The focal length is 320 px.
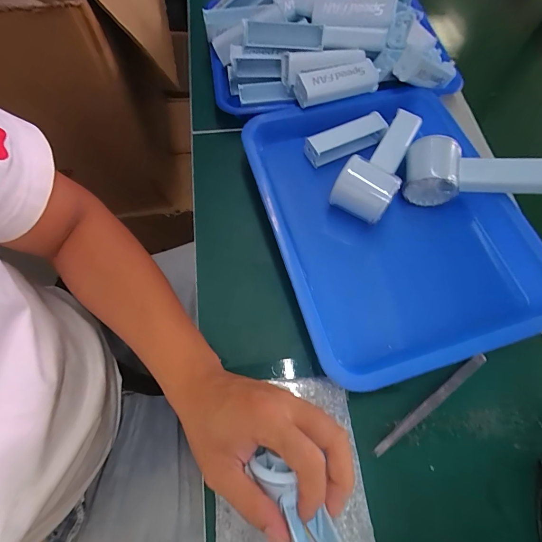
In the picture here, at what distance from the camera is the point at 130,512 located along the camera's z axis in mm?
371

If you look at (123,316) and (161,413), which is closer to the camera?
(123,316)

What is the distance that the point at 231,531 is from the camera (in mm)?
253

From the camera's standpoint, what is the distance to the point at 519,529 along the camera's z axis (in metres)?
0.263

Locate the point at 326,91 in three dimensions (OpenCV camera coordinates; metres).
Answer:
(0.067, -0.214, 0.382)

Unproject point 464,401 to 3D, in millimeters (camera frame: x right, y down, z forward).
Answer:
(181, 122, 299)

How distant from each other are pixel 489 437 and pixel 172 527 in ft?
1.186

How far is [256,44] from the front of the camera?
40.2 cm

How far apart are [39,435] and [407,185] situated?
42.4 cm

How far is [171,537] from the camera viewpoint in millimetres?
378

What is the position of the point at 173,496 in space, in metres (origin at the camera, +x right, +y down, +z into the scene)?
(-0.120, 0.276, 0.392)

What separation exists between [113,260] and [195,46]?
0.371 m

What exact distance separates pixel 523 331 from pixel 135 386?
1.401 feet

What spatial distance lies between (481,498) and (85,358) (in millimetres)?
390

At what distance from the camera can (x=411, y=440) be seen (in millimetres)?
285

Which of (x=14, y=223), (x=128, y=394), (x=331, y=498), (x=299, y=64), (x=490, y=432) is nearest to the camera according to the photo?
(x=331, y=498)

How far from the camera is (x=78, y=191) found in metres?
0.321

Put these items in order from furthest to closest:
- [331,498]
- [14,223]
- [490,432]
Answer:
[490,432] → [14,223] → [331,498]

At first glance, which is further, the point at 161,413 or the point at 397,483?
the point at 161,413

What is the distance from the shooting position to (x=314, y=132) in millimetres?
393

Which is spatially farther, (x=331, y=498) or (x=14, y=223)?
(x=14, y=223)

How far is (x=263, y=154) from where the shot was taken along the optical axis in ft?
1.307

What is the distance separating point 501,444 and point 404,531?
0.118 meters
